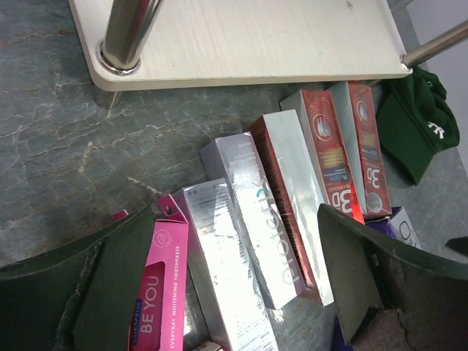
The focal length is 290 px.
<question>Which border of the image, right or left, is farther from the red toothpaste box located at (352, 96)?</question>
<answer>left</answer>
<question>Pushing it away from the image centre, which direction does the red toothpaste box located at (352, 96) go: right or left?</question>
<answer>right</answer>
